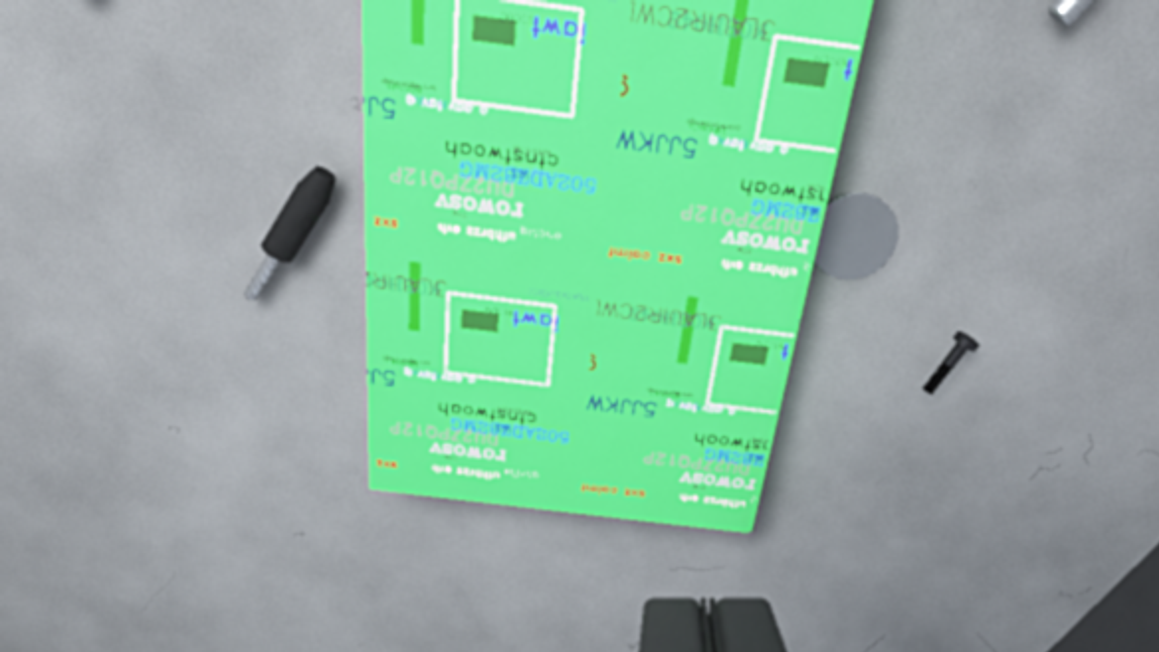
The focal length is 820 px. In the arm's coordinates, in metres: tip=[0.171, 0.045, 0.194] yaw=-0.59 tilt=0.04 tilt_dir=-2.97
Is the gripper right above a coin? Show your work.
Coin: at (856, 236)
Spot straight below the gripper: (684, 353)
Offset right in the picture ≈ 0.048 m
Offset up in the picture ≈ 0.030 m
Picture right, in the arm's axes = (cos(yaw), sin(yaw)) = (cos(-0.59), sin(-0.59)) = (0.831, -0.556)
Picture up, in the arm's axes = (-sin(yaw), cos(yaw)) = (0.556, 0.831)
Move = offset right × picture right + offset up × picture up = 0.048 × (0.831, -0.556) + 0.030 × (0.556, 0.831) = (0.057, -0.002) m
Goal = tip + move = (0.171, 0.045) + (0.057, -0.002) = (0.228, 0.043) m
Distance to move = √(0.057² + (-0.002)²) = 0.057 m
Lined up (within 0.02 m)? 0.057 ≥ 0.02, so no
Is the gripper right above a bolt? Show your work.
Bolt: at (951, 361)
Spot straight below the gripper: (684, 353)
Offset right in the picture ≈ 0.081 m
Offset up in the picture ≈ -0.007 m
Picture right, in the arm's axes = (cos(yaw), sin(yaw)) = (cos(-0.59), sin(-0.59)) = (0.831, -0.556)
Picture up, in the arm's axes = (-sin(yaw), cos(yaw)) = (0.556, 0.831)
Move = offset right × picture right + offset up × picture up = 0.081 × (0.831, -0.556) + (-0.007) × (0.556, 0.831) = (0.063, -0.051) m
Goal = tip + move = (0.171, 0.045) + (0.063, -0.051) = (0.234, -0.006) m
Distance to move = √(0.063² + (-0.051)²) = 0.081 m
Lined up (within 0.02 m)? 0.081 ≥ 0.02, so no
